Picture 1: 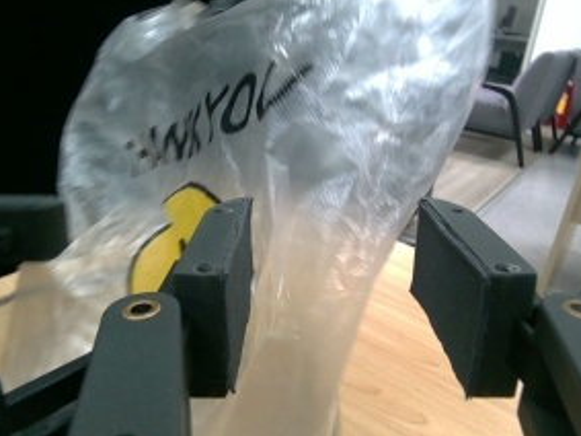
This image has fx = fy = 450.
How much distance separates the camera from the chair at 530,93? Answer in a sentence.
By my estimate, the chair at 530,93 is 305.9 cm from the camera.

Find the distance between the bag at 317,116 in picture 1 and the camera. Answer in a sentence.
From where the picture was taken, the bag at 317,116 in picture 1 is about 12.5 cm away.

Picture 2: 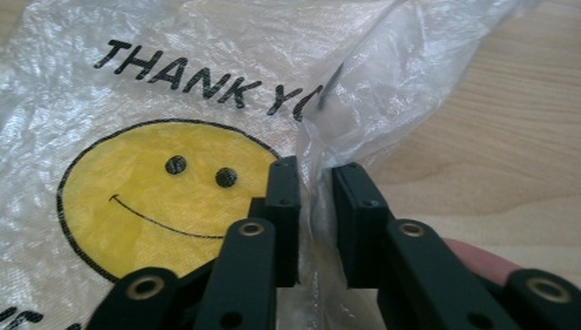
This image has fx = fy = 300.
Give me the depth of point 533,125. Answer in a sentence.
In camera coordinates, point 533,125 has a depth of 14.2 cm.

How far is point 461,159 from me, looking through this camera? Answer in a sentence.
The estimated depth of point 461,159 from the camera is 13.0 cm.

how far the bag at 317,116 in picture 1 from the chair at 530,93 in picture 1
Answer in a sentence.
The bag at 317,116 in picture 1 and the chair at 530,93 in picture 1 sit about 348.1 cm from each other.

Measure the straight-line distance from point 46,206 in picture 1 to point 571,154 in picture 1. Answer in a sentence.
The distance from point 46,206 in picture 1 to point 571,154 in picture 1 is 398.3 cm.

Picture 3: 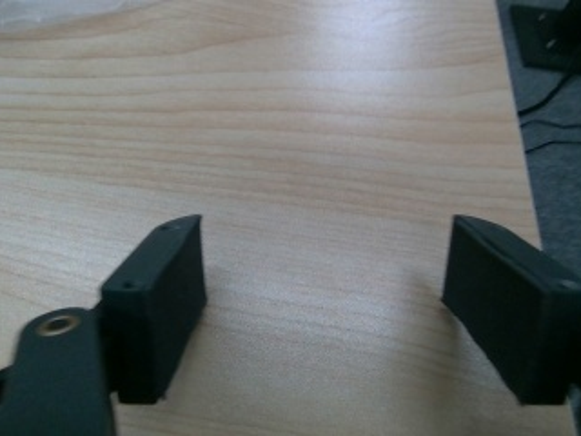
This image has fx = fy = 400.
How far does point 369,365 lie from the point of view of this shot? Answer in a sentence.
Point 369,365 appears at a camera distance of 10.0 cm.

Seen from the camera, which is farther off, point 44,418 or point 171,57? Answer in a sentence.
Checking point 44,418 against point 171,57, the farther from the camera turns out to be point 171,57.

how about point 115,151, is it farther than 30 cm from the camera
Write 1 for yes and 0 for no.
0

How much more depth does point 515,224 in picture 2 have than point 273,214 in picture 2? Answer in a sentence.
The additional distance from the camera to point 515,224 in picture 2, beyond point 273,214 in picture 2, is 4.3 cm.

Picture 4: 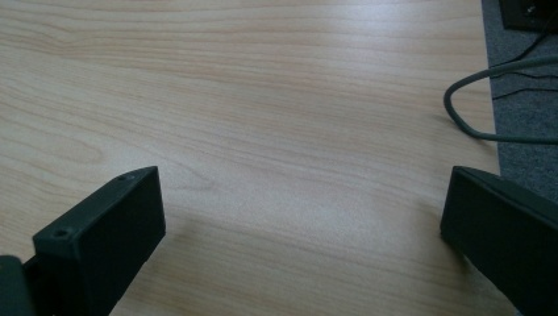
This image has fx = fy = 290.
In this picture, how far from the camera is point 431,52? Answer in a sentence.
Measured from the camera, point 431,52 is 13.4 cm away.

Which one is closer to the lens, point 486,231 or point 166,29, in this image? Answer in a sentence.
Of point 486,231 and point 166,29, the one in front from the camera's view is point 486,231.

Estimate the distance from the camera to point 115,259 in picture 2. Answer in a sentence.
By my estimate, point 115,259 in picture 2 is 7.9 cm from the camera.

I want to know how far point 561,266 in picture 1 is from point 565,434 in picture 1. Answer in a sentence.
Measured in 3D, the distance from point 561,266 in picture 1 to point 565,434 in picture 1 is 200.2 cm.

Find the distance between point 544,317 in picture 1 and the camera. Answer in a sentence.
In camera coordinates, point 544,317 in picture 1 has a depth of 6.6 cm.

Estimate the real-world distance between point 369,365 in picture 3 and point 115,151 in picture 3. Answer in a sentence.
The estimated distance from point 115,151 in picture 3 to point 369,365 in picture 3 is 10.3 cm.

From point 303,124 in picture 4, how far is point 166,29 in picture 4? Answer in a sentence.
The direct distance between point 303,124 in picture 4 and point 166,29 in picture 4 works out to 9.5 cm.

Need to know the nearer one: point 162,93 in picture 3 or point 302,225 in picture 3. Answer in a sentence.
Depth-wise, of point 162,93 in picture 3 and point 302,225 in picture 3, the nearer is point 302,225 in picture 3.

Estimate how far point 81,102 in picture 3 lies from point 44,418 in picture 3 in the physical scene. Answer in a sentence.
A string stretched from point 44,418 in picture 3 to point 81,102 in picture 3 would measure 12.4 cm.

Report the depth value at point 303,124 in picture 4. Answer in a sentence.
Point 303,124 in picture 4 is at a depth of 11.9 cm.

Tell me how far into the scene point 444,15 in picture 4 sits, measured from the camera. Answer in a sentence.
The distance from the camera to point 444,15 in picture 4 is 14.5 cm.

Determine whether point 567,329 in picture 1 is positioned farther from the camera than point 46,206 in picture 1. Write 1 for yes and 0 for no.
0

